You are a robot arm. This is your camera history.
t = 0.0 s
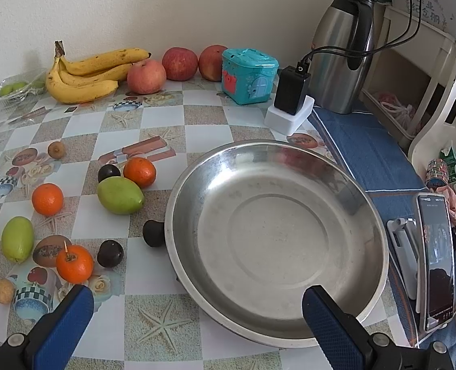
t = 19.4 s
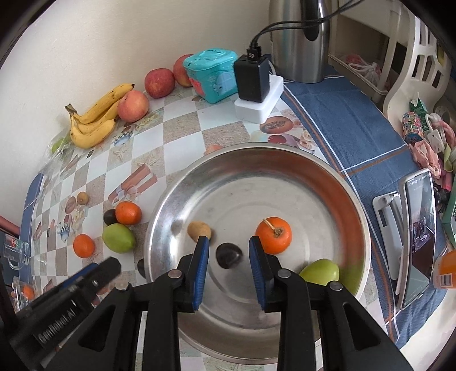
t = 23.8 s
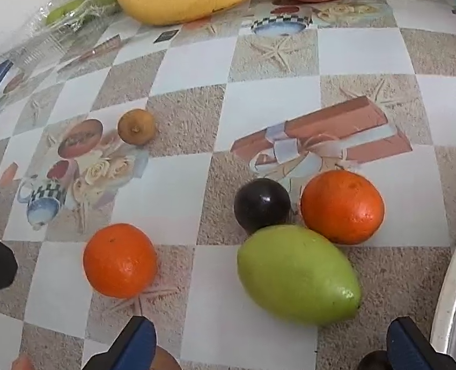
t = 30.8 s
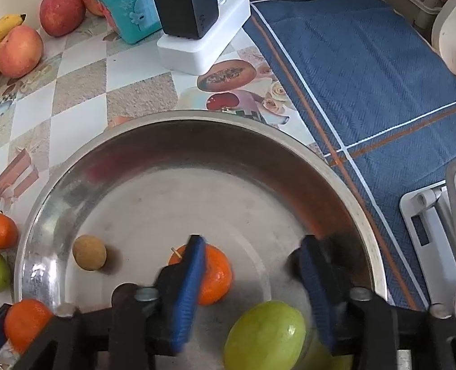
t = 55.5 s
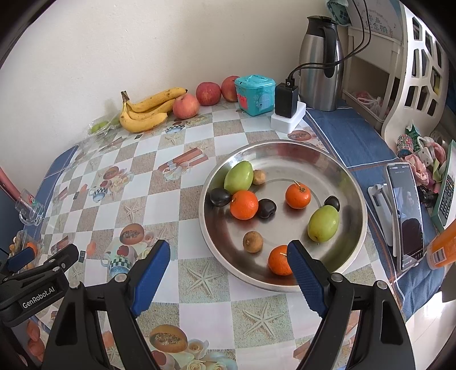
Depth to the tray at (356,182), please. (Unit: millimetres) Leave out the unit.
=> 209
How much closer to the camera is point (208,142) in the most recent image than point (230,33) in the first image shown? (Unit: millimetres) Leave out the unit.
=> 141
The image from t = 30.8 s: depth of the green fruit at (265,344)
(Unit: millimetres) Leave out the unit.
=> 117
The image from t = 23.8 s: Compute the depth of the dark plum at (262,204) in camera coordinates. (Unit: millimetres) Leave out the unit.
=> 150
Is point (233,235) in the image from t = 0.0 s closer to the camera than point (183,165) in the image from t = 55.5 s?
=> Yes
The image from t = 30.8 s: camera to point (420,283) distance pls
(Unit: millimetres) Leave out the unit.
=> 147
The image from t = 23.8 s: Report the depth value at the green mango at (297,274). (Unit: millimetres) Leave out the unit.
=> 117
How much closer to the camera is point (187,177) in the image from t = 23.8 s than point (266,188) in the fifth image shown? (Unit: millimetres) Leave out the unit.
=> 66
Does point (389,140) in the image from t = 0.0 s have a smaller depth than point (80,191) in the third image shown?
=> No
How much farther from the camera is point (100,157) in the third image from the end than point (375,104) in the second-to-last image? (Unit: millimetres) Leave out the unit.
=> 35
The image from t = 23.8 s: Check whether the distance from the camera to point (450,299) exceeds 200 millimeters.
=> No
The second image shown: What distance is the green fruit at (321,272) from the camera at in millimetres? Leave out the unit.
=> 126
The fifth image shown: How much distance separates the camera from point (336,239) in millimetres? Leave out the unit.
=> 198
